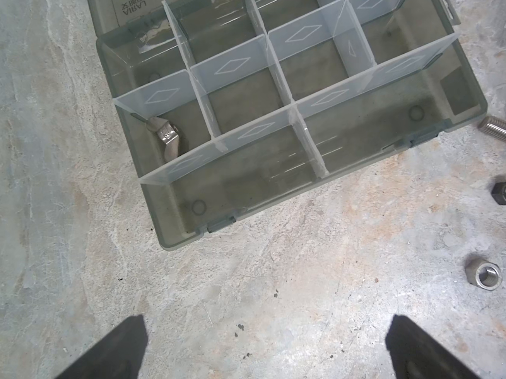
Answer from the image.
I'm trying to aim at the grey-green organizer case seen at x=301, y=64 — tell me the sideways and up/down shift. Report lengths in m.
0.039 m to the right, then 0.066 m up.

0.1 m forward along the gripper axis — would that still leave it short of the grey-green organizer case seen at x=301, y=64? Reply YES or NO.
YES.

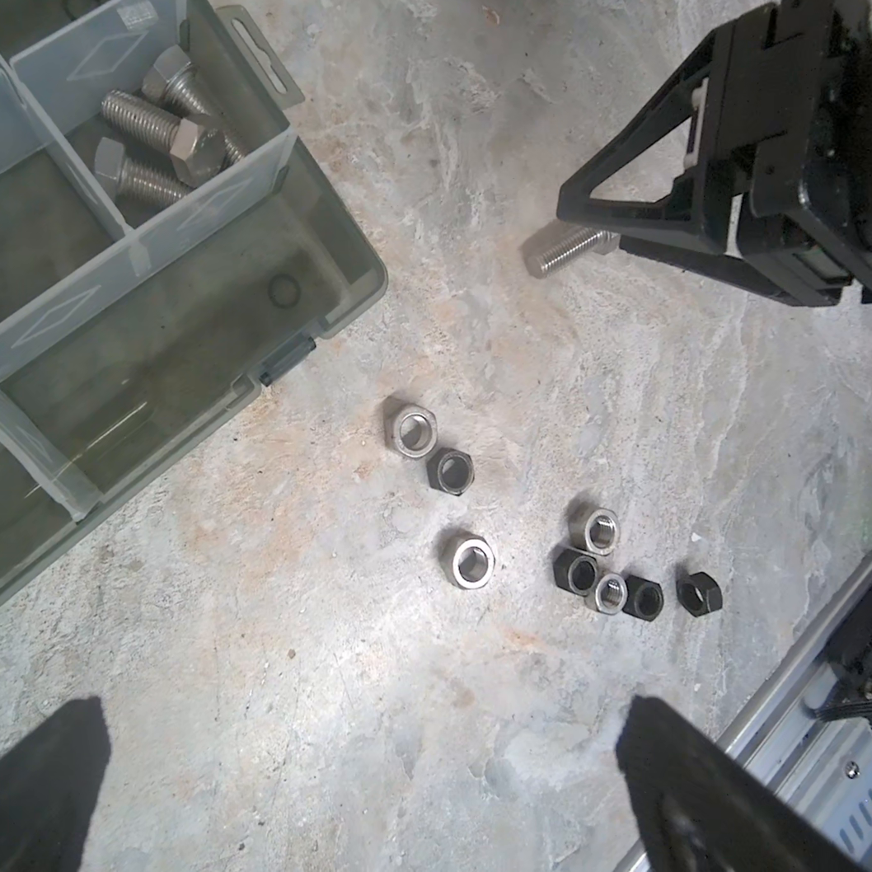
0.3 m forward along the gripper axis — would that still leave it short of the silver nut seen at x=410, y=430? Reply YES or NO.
NO.

